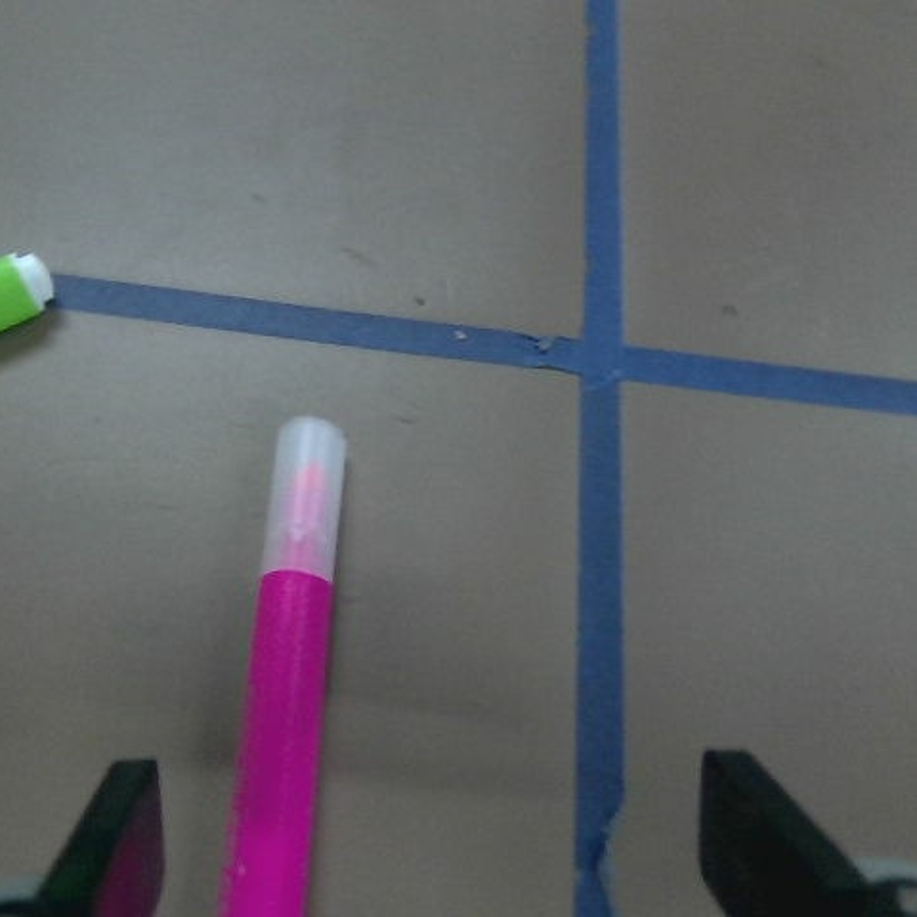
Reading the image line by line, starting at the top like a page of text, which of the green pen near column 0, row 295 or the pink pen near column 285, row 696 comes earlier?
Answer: The green pen
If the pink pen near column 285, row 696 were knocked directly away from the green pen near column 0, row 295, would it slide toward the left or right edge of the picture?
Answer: Right
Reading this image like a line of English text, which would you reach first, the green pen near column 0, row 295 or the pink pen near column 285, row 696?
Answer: The green pen
